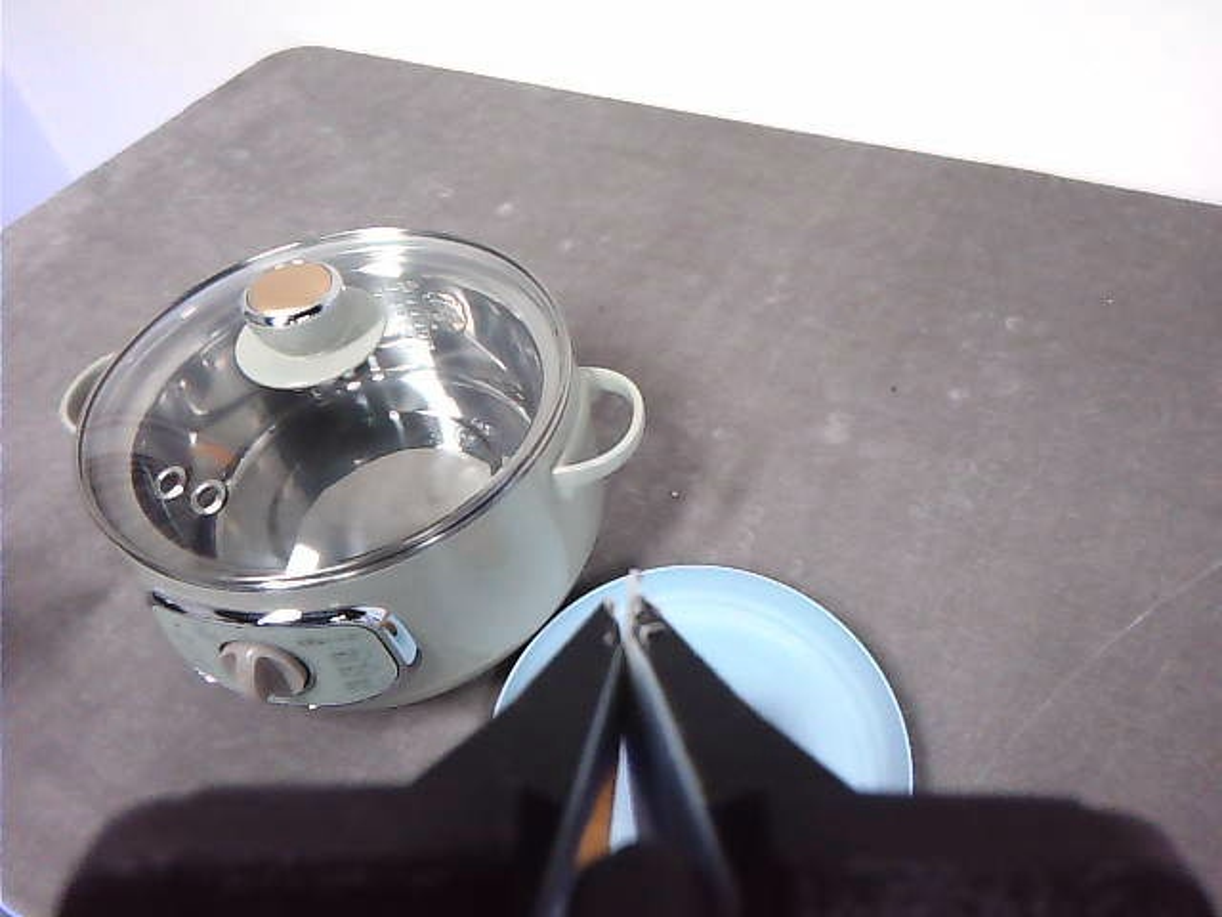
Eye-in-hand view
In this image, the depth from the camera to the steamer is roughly 15.7 inches.
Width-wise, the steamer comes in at 9.5 inches.
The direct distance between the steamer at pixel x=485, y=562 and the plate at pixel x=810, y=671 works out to 7.0 inches.
